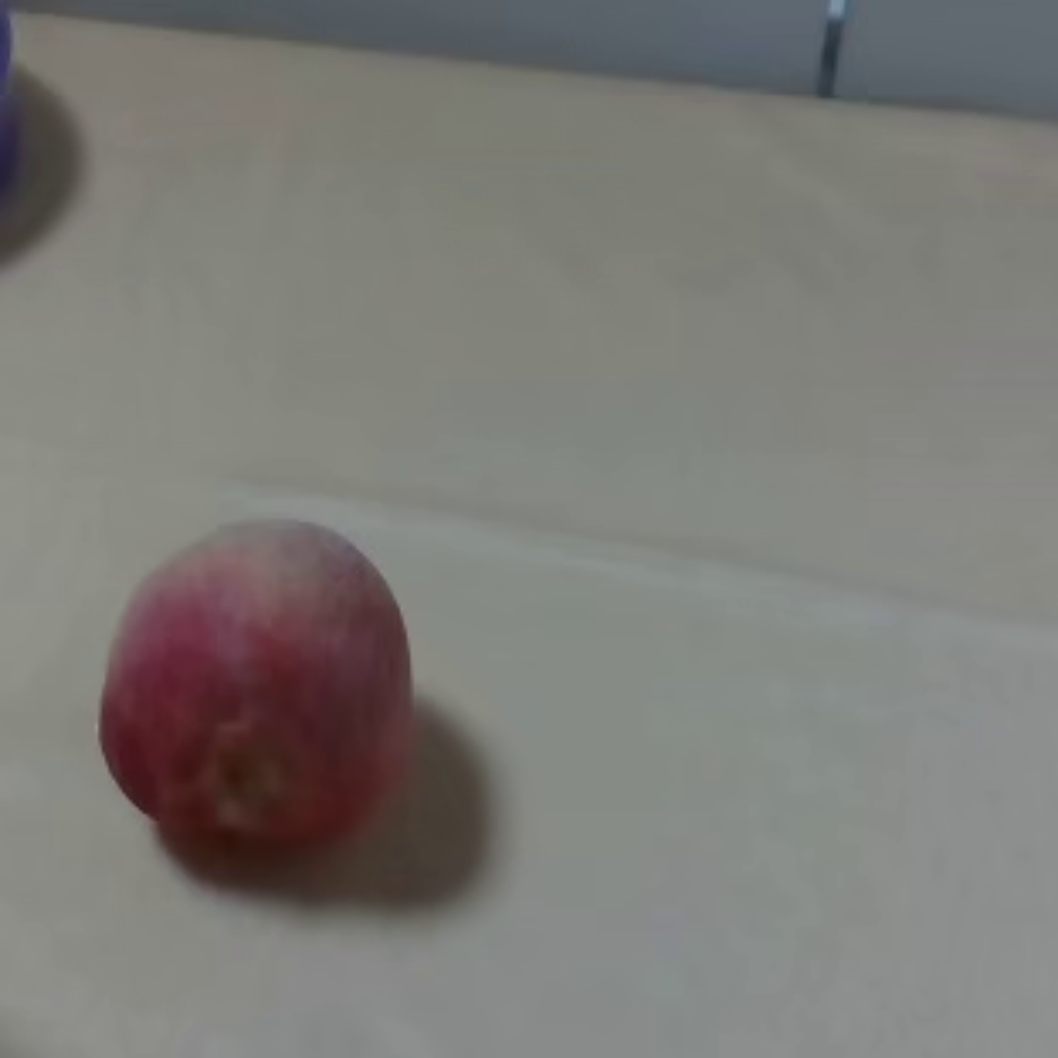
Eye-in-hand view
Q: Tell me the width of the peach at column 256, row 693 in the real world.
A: 6.5 centimeters.
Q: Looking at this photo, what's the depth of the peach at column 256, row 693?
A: 42.6 centimeters.
